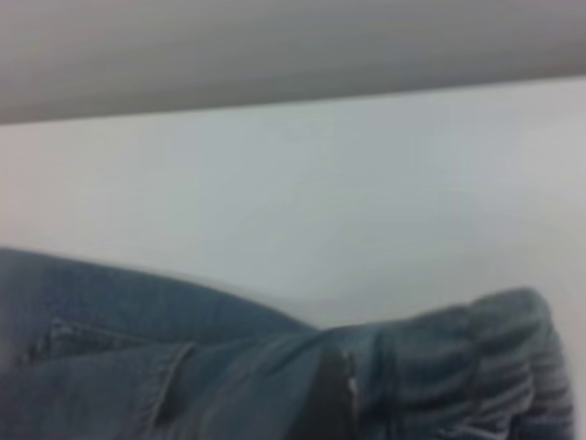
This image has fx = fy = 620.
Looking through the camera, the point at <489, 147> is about 10.3 in away.
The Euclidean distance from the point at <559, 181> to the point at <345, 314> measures 3.9 in.
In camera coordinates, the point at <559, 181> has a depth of 9.7 in.
